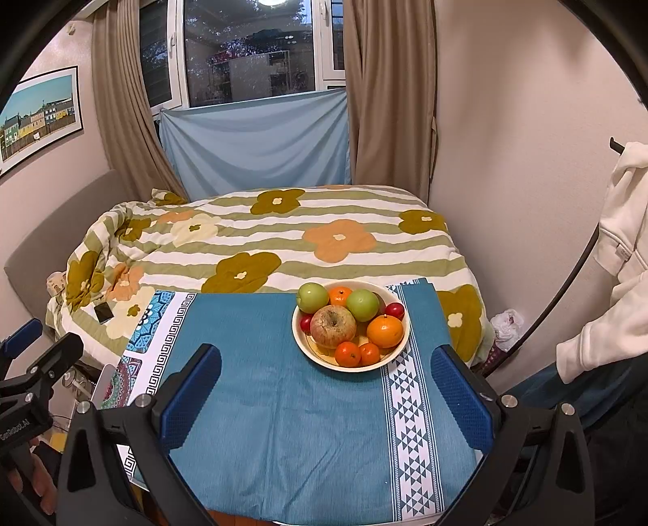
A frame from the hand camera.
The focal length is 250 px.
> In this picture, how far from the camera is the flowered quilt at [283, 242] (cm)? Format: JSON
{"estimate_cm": 97.5}
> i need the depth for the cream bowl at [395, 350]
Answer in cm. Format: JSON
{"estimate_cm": 38.0}
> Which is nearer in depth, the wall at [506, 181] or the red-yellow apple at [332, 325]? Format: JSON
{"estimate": "red-yellow apple"}
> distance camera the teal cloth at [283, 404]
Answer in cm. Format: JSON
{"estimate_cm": 34.0}
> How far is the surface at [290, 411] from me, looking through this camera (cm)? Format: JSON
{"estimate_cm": 33.1}
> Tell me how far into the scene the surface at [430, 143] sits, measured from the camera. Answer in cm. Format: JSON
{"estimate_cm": 121.8}
